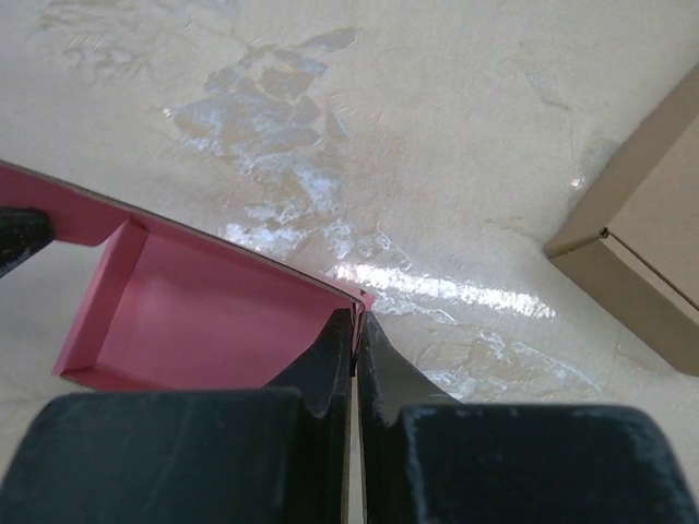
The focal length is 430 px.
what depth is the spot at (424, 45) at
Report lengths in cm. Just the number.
24.9
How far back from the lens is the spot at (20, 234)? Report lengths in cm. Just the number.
14.4
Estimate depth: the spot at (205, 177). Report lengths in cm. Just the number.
23.5
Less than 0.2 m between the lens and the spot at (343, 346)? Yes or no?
yes
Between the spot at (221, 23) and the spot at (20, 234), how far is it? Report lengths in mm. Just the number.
173
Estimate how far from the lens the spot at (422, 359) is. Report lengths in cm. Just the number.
22.1
